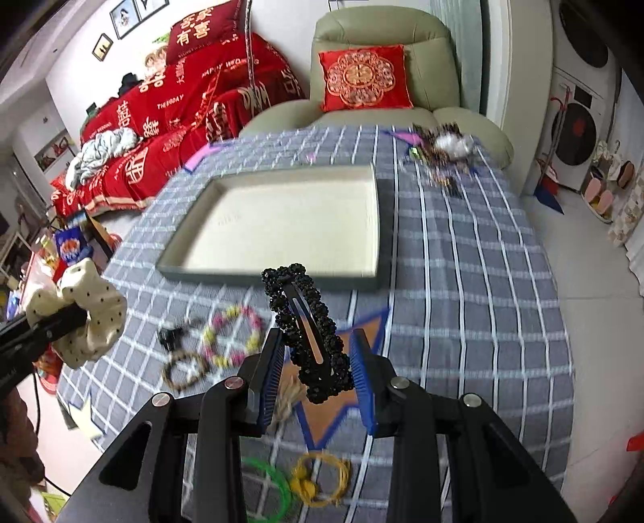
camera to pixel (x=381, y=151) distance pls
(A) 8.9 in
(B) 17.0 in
(B)
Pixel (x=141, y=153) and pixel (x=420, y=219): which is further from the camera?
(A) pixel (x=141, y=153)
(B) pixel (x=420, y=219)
(A)
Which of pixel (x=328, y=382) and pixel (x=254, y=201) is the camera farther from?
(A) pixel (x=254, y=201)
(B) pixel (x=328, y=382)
(A)
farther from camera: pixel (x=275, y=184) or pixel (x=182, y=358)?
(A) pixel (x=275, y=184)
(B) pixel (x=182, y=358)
(A)
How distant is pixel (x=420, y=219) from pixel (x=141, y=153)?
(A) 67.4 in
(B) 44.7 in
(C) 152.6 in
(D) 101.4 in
(A)
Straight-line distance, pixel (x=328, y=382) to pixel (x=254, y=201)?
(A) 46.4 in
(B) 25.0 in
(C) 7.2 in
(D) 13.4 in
(D)
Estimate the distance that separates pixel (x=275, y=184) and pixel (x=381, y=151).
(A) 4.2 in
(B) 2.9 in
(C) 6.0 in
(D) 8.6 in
(D)
